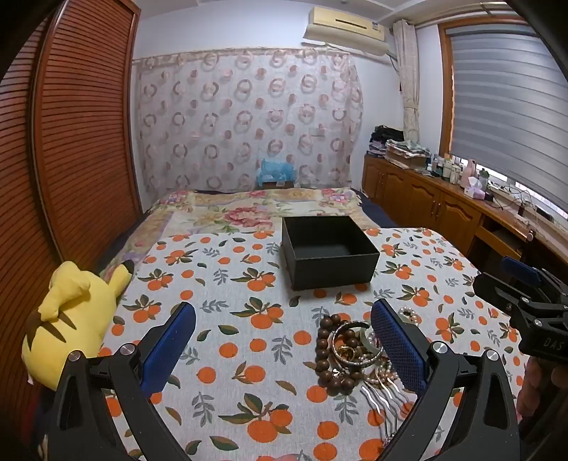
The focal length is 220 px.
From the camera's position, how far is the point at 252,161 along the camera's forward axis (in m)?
2.069

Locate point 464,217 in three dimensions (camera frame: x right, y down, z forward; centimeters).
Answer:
(116.1, -15.4, 103.9)

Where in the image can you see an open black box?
(328, 254)

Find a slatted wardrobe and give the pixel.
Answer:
[82, 135]

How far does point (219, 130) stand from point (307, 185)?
1.071 m

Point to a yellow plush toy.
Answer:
(71, 319)

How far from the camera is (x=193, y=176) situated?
2.008 meters

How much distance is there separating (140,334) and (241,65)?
7.328 feet

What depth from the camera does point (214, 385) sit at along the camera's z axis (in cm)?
18.1

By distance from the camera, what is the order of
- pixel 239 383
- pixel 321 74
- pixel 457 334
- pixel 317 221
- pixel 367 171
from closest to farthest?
1. pixel 239 383
2. pixel 457 334
3. pixel 317 221
4. pixel 321 74
5. pixel 367 171

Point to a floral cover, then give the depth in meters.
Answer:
(249, 209), 1.289 meters

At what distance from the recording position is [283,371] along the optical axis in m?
0.202

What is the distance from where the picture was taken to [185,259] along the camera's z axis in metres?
0.363

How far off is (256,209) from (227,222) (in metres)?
0.233

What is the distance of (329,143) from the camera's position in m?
2.050

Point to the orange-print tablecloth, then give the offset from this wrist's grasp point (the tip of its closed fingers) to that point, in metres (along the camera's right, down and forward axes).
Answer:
(241, 319), offset (-0.053, 0.065, 0.131)

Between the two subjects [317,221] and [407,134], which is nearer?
[317,221]

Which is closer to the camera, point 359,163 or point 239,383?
point 239,383

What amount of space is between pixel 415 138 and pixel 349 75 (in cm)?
93.8

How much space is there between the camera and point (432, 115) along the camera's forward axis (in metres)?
1.483

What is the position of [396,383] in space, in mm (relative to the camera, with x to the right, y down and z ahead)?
(123, 156, 179)

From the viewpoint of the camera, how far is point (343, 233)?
0.409 metres
